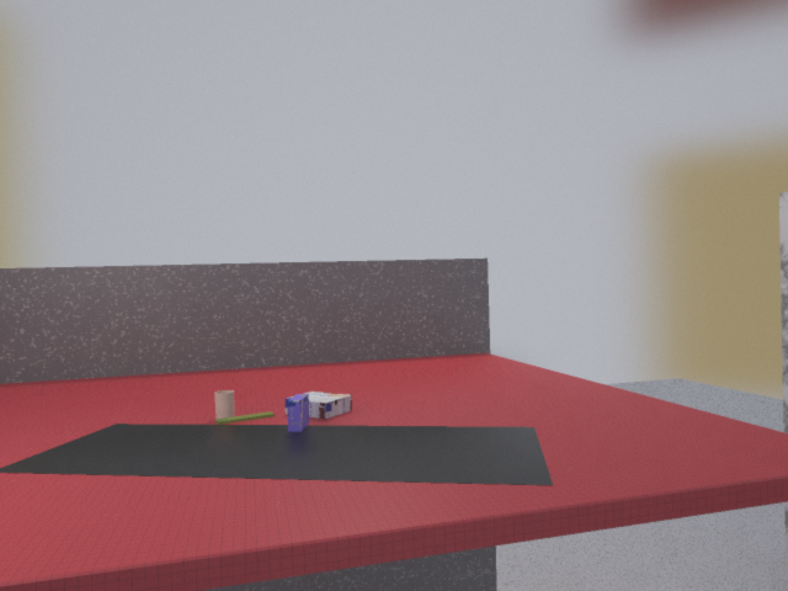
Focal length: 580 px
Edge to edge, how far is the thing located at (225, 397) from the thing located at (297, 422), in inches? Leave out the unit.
5.1

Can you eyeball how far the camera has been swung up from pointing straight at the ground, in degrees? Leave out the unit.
89

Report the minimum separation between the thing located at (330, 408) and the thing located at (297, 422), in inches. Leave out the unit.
1.2

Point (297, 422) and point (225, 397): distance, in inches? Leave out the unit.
6.8

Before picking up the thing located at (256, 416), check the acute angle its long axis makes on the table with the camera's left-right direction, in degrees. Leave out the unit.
30

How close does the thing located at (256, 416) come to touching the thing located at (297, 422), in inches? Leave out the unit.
2.8

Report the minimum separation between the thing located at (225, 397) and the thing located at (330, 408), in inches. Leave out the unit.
3.4

